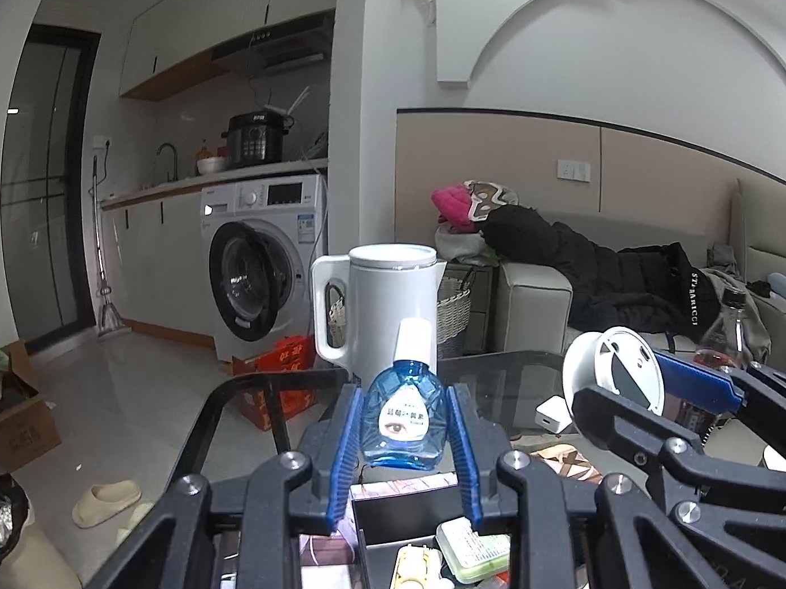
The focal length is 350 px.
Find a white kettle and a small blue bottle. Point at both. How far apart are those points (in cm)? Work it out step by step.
White kettle: at (390, 284), depth ≈ 47.2 cm
Small blue bottle: at (406, 421), depth ≈ 10.9 cm
Difference in the image plane ≈ 6.9 cm
Depth difference = 47.2 − 10.9 = 36.3 cm
Straight-line distance = √(difference in the image plane² + depth difference²) = √(6.9² + 36.3²) = 36.9 cm
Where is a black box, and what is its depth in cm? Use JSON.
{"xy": [390, 523], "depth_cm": 25.7}
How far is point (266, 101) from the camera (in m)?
1.687
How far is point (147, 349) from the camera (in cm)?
157.4
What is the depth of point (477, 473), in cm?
7.6
